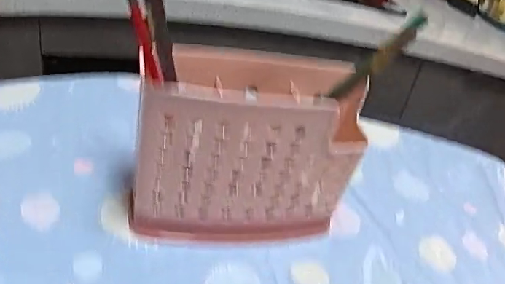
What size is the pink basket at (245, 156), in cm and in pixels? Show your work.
Actual size ≈ 15.8 cm
Opposite edges: (243, 241), (259, 53)
Apparent size = √((259 − 243)² + (241 − 53)²) = 189 px
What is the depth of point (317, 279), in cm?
36.4
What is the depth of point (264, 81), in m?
0.351
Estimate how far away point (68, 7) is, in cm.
65.6
